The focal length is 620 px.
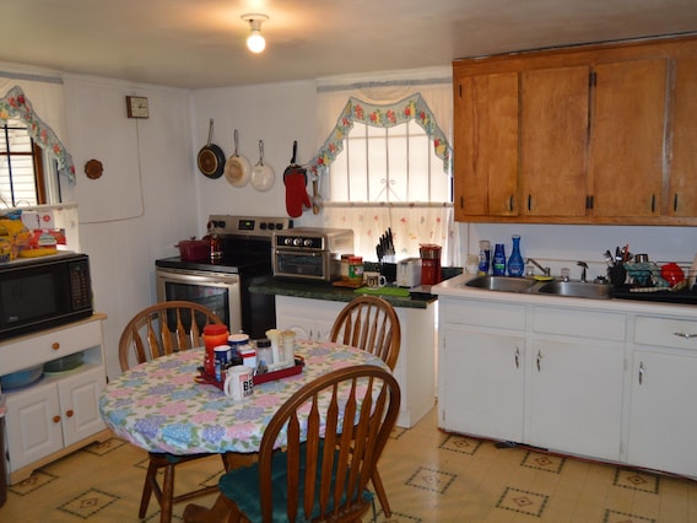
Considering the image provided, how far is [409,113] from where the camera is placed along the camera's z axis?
3939mm

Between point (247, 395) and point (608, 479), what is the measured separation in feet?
6.32

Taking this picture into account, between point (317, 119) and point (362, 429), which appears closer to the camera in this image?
point (362, 429)

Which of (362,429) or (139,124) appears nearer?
(362,429)

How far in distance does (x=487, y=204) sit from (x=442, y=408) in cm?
120

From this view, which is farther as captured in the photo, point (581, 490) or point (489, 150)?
point (489, 150)

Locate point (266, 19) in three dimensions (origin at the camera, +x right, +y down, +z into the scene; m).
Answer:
(-0.34, -1.03, 2.62)

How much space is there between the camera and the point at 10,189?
3802 millimetres

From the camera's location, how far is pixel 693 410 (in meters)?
2.85

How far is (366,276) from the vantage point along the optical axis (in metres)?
3.90

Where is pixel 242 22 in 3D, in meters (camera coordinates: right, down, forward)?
(-0.46, -1.04, 2.69)

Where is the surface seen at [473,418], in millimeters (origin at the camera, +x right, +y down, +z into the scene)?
(694, 870, 3418)

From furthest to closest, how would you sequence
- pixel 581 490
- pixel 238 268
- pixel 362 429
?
pixel 238 268 → pixel 581 490 → pixel 362 429

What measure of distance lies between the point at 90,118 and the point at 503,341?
9.97ft

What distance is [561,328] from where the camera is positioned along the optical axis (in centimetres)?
311

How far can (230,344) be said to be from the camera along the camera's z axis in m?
2.40

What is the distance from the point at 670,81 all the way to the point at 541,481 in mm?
2063

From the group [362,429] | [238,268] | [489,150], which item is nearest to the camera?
[362,429]

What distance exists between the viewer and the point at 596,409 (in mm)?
3070

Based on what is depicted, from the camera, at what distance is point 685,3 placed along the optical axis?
8.00 ft

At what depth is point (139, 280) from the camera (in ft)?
15.1

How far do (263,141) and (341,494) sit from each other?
3.20 metres

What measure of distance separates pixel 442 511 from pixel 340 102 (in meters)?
2.69
